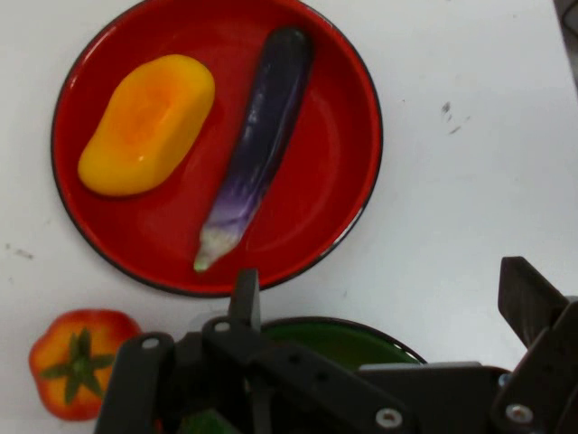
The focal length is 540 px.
Prompt: Which of these two is further from the camera: the red plate seen at (353, 181), the tomato seen at (80, 362)?
Response: The red plate.

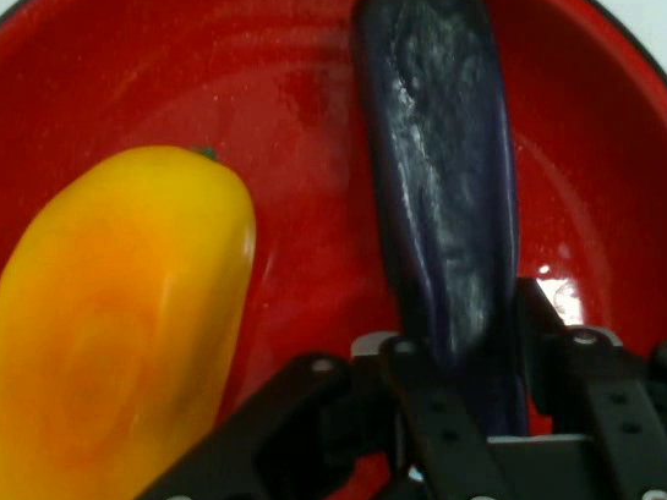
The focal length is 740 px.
Prompt: Which of these two is further from the camera: the red plate seen at (312, 104), the dark purple eggplant seen at (441, 202)?
Response: The red plate.

